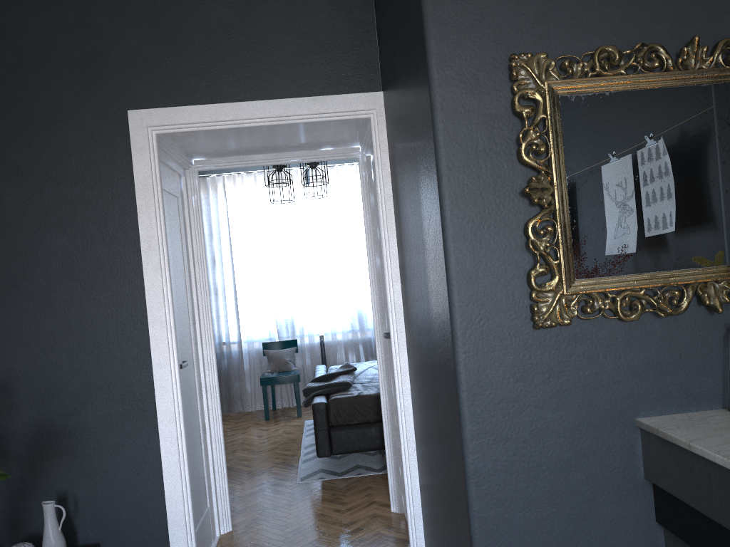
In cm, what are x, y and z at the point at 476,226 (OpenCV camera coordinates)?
(31, -16, 178)

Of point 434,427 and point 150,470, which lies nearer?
point 434,427

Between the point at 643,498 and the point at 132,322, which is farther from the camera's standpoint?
the point at 132,322

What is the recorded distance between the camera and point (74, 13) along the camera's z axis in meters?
2.81

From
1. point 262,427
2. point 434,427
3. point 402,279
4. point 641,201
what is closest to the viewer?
point 641,201

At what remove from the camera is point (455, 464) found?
1.93 m

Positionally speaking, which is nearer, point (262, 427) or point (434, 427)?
point (434, 427)

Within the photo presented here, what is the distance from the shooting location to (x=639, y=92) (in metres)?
1.79

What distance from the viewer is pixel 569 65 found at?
5.80ft

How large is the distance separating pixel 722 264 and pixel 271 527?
2.96 metres

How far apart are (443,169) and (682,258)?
0.73 metres

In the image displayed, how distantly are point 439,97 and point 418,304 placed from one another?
2.79 feet

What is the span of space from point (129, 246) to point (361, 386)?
8.46 feet

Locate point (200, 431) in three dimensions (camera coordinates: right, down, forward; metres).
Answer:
(-0.93, 0.84, 3.58)

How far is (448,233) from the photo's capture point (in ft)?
5.82

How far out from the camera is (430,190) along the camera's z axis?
1905 millimetres

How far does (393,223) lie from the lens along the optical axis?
2869 mm

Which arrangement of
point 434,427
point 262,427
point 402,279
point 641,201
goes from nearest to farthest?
point 641,201 → point 434,427 → point 402,279 → point 262,427

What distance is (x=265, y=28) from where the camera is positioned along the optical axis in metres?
2.86

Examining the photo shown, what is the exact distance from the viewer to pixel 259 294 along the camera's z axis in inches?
290

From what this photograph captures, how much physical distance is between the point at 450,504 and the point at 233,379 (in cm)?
559

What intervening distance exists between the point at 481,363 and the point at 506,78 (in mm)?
807

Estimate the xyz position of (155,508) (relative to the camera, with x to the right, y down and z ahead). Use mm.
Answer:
(-941, 1014, 2843)
